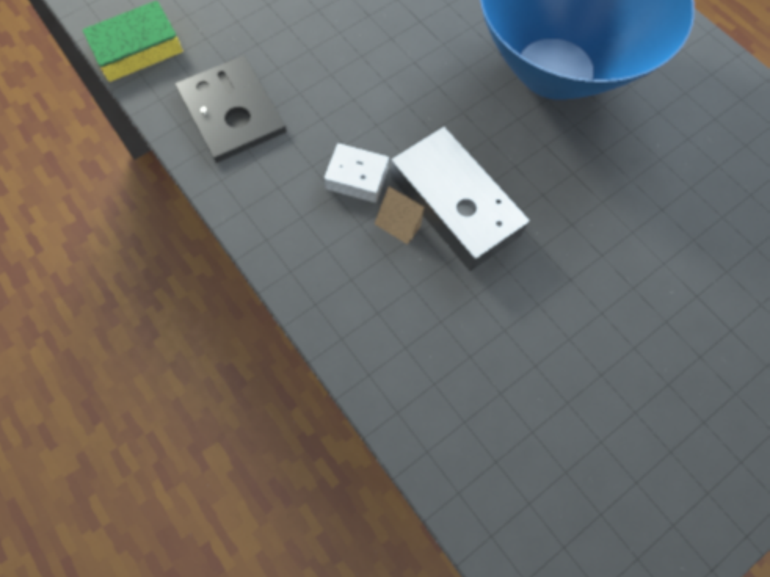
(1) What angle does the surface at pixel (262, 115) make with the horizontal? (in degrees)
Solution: 0
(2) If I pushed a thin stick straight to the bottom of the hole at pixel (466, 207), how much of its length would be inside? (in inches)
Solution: 0.6
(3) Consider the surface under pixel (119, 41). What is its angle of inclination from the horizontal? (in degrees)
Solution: 0
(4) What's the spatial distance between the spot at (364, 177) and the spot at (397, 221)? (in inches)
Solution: 2.8
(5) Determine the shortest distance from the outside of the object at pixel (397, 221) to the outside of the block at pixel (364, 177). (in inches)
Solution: 0.6
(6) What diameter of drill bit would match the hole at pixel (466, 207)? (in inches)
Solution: 1.0
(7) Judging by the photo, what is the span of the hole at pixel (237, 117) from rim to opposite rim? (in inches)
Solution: 1.3
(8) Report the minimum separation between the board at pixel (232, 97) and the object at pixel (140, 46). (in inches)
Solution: 2.2
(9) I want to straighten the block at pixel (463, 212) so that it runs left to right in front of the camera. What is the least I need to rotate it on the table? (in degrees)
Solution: 54
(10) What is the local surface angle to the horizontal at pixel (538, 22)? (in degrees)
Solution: 54
